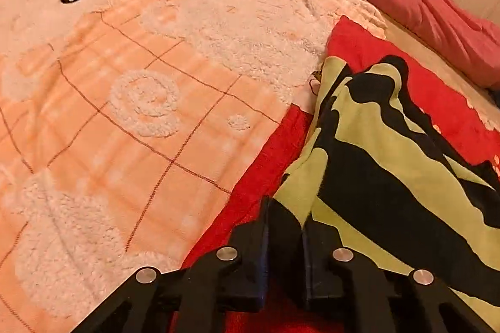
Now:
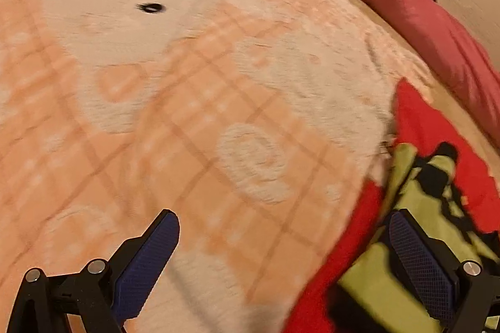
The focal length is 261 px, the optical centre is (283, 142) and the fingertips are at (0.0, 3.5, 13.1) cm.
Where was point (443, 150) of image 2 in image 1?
[381, 60]
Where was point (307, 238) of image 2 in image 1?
[201, 172]
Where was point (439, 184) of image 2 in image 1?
[380, 92]
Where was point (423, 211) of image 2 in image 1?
[360, 123]
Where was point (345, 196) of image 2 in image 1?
[258, 126]
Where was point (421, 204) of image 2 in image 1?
[357, 115]
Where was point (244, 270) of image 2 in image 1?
[122, 210]
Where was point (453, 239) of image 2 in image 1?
[415, 159]
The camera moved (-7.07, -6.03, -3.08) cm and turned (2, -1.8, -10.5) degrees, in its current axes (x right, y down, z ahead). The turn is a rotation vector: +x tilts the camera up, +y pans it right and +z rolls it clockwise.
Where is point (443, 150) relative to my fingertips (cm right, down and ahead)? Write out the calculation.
Same point in image 1: (381, 60)
Lens distortion: too large to triangulate
Depth by eye ~ 26.5 cm
Right of the camera ~ 18.8 cm
Down from the camera ~ 1.0 cm
From the fingertips = (right, down, depth) - fingertips = (18.8, 1.0, 26.5) - (0.0, 3.5, 13.1) = (18.8, -2.5, 13.4) cm
Between the fingers? no
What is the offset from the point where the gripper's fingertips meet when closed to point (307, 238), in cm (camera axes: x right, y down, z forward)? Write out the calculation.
Same point in image 1: (201, 172)
Lens distortion: small
Corrected for the turn = (201, 172) rotated by (-2, 1.8, 10.5) degrees = (205, 166)
Shift in x = 205 - 307 = -102 px
Pixels from centre = 205 - 283 = -78 px
Depth = (focal length * move right - pixels from centre * move ahead) / shift = (261 * (-7.07) - (-78) * (-3.08)) / (-102) = (-1845.27 - 240.24) / (-102) = -2085.51 / (-102) = 20.4 cm
Right of the camera ~ 2.0 cm
Down from the camera ~ 8.0 cm
From the fingertips = (right, down, depth) - fingertips = (2.0, 8.0, 20.4) - (0.0, 3.5, 13.1) = (2.0, 4.5, 7.3) cm
Between the fingers? no
